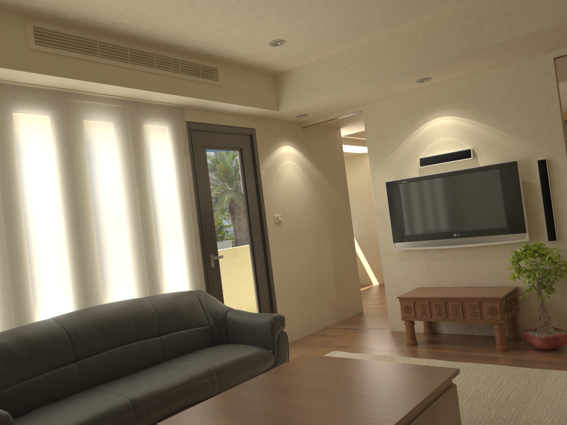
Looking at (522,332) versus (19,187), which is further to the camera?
(522,332)

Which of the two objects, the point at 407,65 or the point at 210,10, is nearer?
the point at 210,10

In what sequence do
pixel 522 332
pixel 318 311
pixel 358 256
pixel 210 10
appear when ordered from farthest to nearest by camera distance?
pixel 358 256, pixel 318 311, pixel 522 332, pixel 210 10

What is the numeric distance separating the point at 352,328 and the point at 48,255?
3.64 m

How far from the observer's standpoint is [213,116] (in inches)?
199

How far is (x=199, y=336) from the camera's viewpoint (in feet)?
13.2

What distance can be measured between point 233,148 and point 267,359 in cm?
242

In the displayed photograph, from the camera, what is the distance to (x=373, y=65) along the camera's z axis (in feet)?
15.3

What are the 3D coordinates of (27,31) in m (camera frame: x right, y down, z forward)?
(-1.76, -1.24, 3.37)

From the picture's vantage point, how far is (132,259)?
13.6ft

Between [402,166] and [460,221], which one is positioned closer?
[460,221]

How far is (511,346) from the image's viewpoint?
4.48 m

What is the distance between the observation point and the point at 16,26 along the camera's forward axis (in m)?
3.32

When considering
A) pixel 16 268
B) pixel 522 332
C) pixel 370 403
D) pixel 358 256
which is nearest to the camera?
pixel 370 403

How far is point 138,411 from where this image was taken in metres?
2.87

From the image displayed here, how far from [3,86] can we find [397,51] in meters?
3.26

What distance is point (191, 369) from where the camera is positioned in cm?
332

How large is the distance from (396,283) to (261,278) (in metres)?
1.52

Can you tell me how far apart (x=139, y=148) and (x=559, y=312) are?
161 inches

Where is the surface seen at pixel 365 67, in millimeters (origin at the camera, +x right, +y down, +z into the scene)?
(786, -1394, 4728)

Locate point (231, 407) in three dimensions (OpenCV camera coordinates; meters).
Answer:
(-0.26, 0.97, 2.45)

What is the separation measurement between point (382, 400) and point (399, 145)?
3.59 meters

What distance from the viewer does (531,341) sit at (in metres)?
4.26
